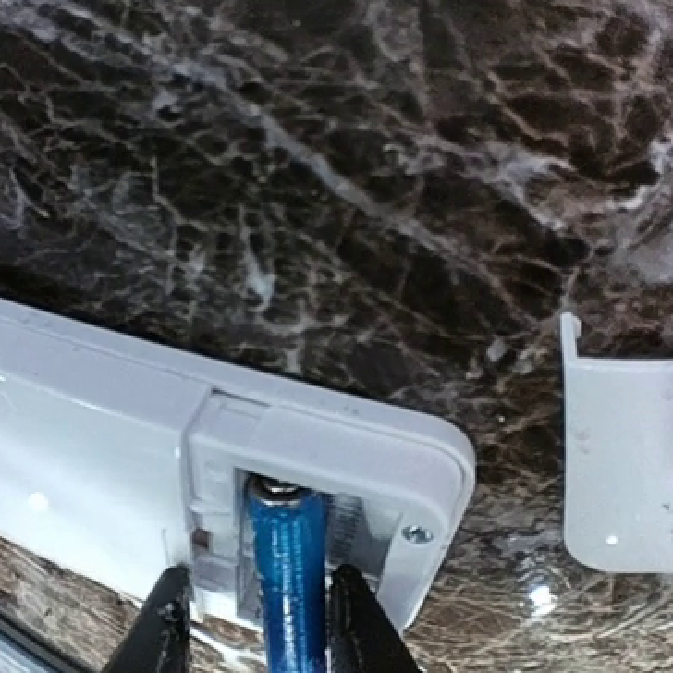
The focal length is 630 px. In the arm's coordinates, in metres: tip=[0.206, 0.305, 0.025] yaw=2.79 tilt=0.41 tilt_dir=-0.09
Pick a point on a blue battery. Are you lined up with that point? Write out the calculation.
Blue battery: pixel (285, 511)
Going straight down, the gripper lands at: (260, 592)
Gap right in the picture: about 0.004 m
Gap up in the picture: about 0.027 m
Picture right, in the arm's axes = (cos(yaw), sin(yaw)) = (cos(2.79), sin(2.79)) = (-0.939, 0.344)
Picture up, in the arm's axes = (-sin(yaw), cos(yaw)) = (-0.344, -0.939)
Move = gap right * picture right + gap up * picture up = 0.004 * (-0.939, 0.344) + 0.027 * (-0.344, -0.939) = (-0.013, -0.024) m
Target = tip + move = (0.206, 0.305) + (-0.013, -0.024) = (0.193, 0.281) m
Length of the move = sqrt((-0.013)^2 + (-0.024)^2) = 0.027 m
Lined up (within 0.02 m)? 0.027 >= 0.02, so no
